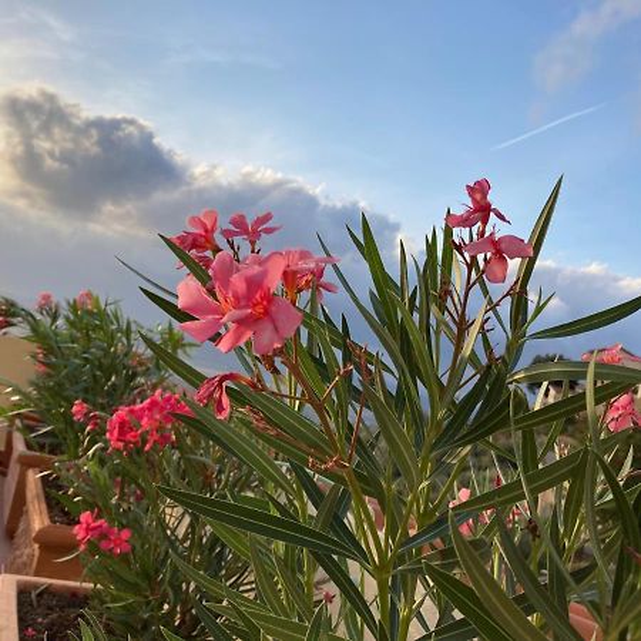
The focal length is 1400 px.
(1) is the pink flower cluster at (245, 287) thinner than 210 millimetres across
Answer yes or no.
Solution: Yes.
(2) Planning a pinch grasp: is the flower petal at (195, 299) narrower than the 30 millimetres finger gap? Answer yes or no.
Solution: Yes.
(3) Sanity check: how long is the flower petal at (195, 299) really, in mm?
Solution: 29 millimetres.
(4) What is the distance between the camera and the flower petal at (195, 299), in mm?
Solution: 805 millimetres.
